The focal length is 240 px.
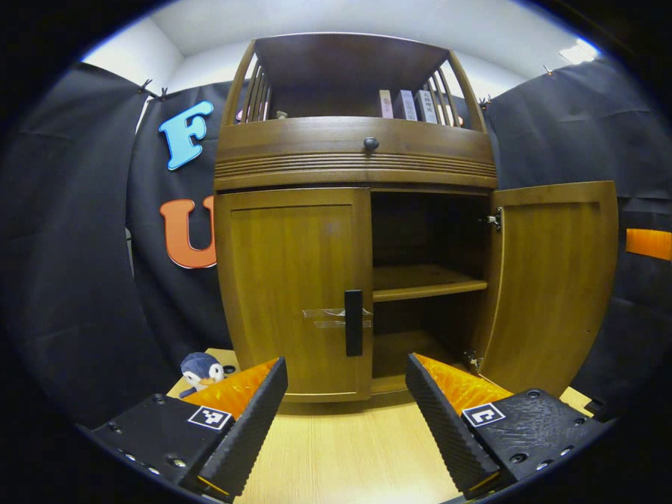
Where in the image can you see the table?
(338,454)

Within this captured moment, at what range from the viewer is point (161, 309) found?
2.482 ft

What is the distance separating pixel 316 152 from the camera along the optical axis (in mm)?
361

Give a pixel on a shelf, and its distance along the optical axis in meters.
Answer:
(427, 281), 0.466 meters

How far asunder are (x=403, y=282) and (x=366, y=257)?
13.9 centimetres

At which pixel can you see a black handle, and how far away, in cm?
(353, 322), 38.1 cm

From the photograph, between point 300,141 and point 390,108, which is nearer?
point 300,141

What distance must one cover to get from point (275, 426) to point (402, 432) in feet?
0.954

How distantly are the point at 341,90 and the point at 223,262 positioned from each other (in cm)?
73.7

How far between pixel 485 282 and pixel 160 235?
3.390 feet

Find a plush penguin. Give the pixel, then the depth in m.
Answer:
(201, 370), 0.371 m

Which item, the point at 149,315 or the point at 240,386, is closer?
the point at 240,386

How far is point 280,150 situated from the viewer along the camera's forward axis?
0.357 metres

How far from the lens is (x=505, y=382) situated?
12.86 inches

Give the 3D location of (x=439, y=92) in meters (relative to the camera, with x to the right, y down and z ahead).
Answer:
(0.294, -0.534, 0.502)

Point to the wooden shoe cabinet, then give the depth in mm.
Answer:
(353, 156), 365 mm

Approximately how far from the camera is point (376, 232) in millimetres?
728

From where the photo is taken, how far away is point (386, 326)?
0.749 metres

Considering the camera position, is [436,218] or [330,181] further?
[436,218]

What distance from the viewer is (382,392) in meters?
0.446

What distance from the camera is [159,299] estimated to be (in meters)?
0.752

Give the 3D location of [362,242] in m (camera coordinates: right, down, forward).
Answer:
(0.042, -0.017, 0.384)
